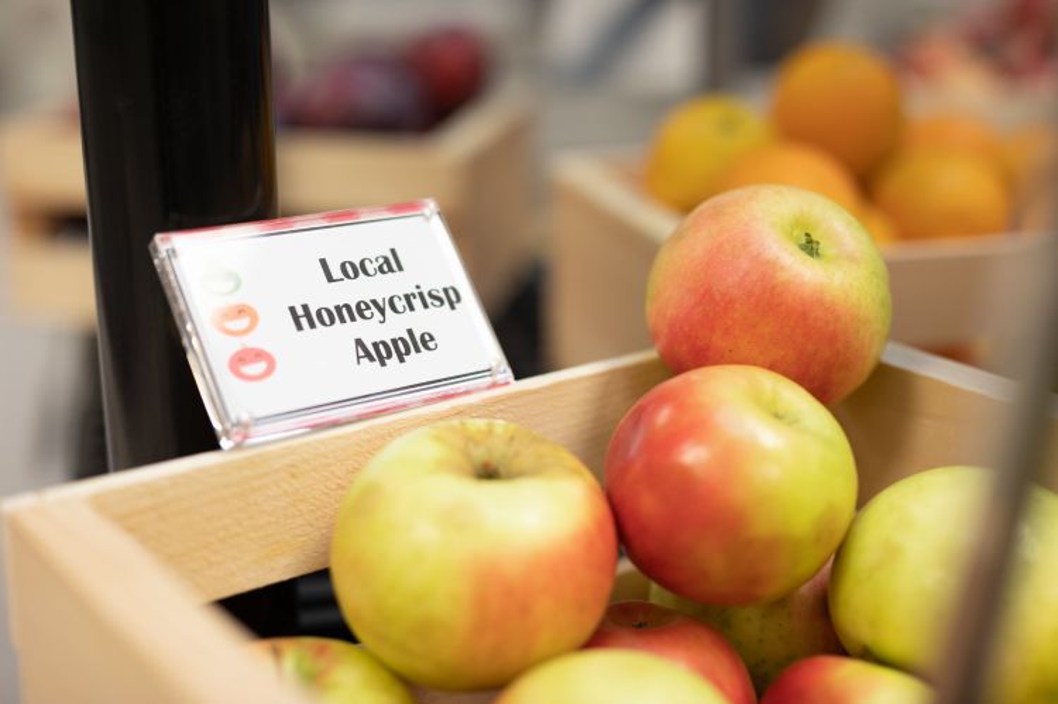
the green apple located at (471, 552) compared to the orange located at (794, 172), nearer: The green apple
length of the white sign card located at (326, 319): 10.3cm
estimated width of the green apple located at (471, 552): 7.8cm
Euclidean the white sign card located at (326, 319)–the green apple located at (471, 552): 11.2cm
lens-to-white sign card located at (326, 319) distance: 59.1cm
